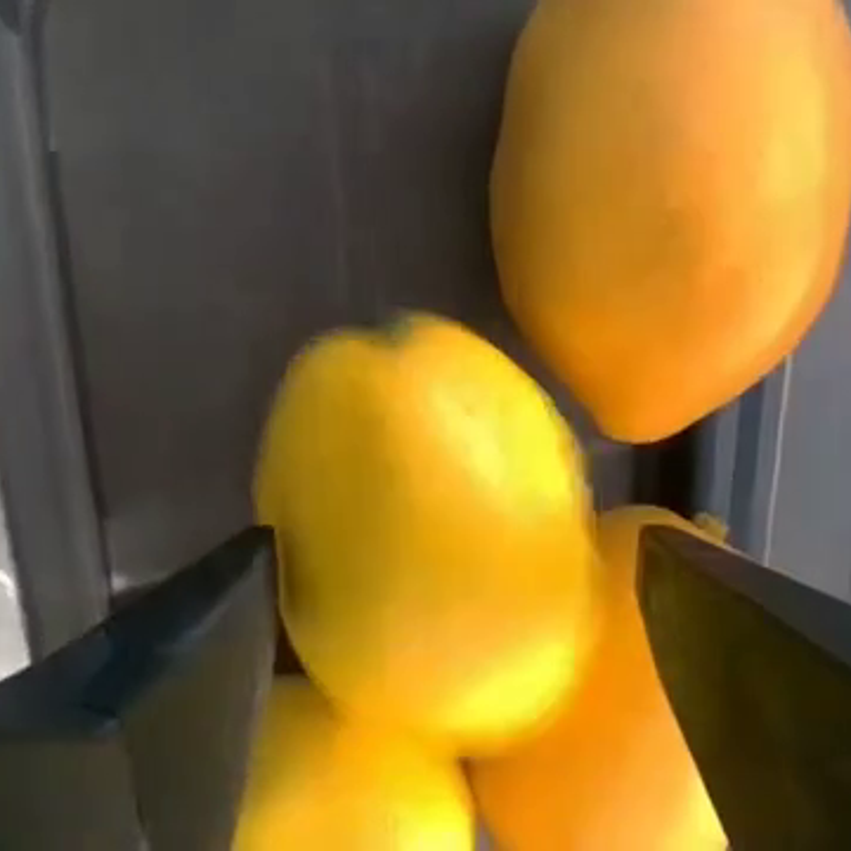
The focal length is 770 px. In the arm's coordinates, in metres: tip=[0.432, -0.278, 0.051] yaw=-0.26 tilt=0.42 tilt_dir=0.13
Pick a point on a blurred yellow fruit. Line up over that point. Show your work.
Blurred yellow fruit: at (421, 533)
Where the gripper would land: (471, 557)
Gap right in the image ≈ -0.010 m
Gap up in the image ≈ 0.007 m
Image right, in the arm's axes = (cos(yaw), sin(yaw)) = (cos(-0.26), sin(-0.26)) = (0.966, -0.257)
Image up, in the arm's axes = (-sin(yaw), cos(yaw)) = (0.257, 0.966)
Move = gap right × image right + gap up × image up = -0.010 × (0.966, -0.257) + 0.007 × (0.257, 0.966) = (-0.008, 0.009) m
Goal = tip + move = (0.432, -0.278) + (-0.008, 0.009) = (0.424, -0.269) m
Distance to move = √((-0.008)² + 0.009²) = 0.012 m
Lined up already (within 0.02 m)? 0.012 < 0.02, so yes
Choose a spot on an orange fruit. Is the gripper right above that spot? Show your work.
Orange fruit: at (681, 216)
Where the gripper would land: (471, 557)
Gap right in the image ≈ 0.028 m
Gap up in the image ≈ 0.048 m
Image right, in the arm's axes = (cos(yaw), sin(yaw)) = (cos(-0.26), sin(-0.26)) = (0.966, -0.257)
Image up, in the arm's axes = (-sin(yaw), cos(yaw)) = (0.257, 0.966)
Move = gap right × image right + gap up × image up = 0.028 × (0.966, -0.257) + 0.048 × (0.257, 0.966) = (0.039, 0.039) m
Goal = tip + move = (0.432, -0.278) + (0.039, 0.039) = (0.471, -0.239) m
Distance to move = √(0.039² + 0.039²) = 0.055 m
Lined up (within 0.02 m)? 0.055 ≥ 0.02, so no
